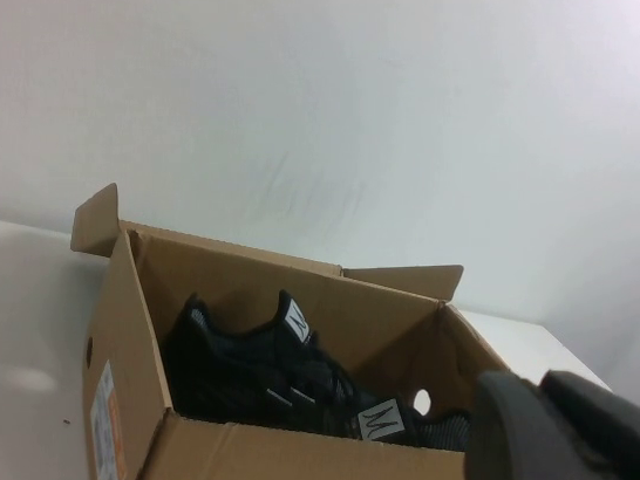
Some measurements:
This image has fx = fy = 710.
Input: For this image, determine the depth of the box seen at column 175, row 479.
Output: 39 cm, roughly.
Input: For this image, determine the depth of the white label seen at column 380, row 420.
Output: 52 cm, roughly.
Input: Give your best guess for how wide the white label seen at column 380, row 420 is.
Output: Maybe 3 cm.
